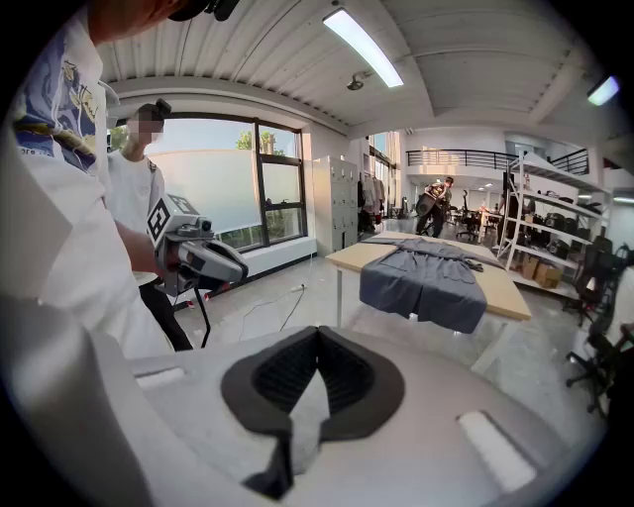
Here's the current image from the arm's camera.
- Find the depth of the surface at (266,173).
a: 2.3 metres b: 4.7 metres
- a
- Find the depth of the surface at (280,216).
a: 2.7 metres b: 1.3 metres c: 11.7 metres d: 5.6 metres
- a
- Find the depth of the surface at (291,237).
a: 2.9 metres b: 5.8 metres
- a
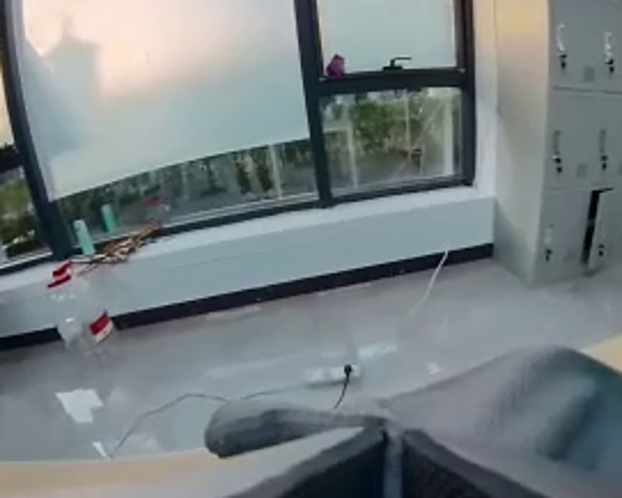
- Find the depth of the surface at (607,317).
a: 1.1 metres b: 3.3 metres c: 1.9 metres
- a
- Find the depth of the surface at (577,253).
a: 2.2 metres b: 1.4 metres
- b
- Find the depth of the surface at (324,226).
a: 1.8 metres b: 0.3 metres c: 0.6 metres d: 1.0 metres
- a
